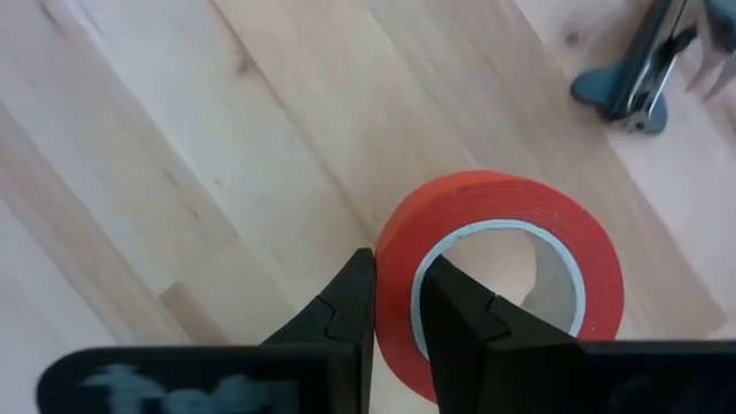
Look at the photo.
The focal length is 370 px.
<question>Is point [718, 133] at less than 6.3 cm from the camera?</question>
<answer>Nope.</answer>
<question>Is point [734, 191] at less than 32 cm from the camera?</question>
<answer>Yep.</answer>
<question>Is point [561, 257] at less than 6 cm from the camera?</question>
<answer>Nope.</answer>
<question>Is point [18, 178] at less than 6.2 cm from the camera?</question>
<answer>Nope.</answer>
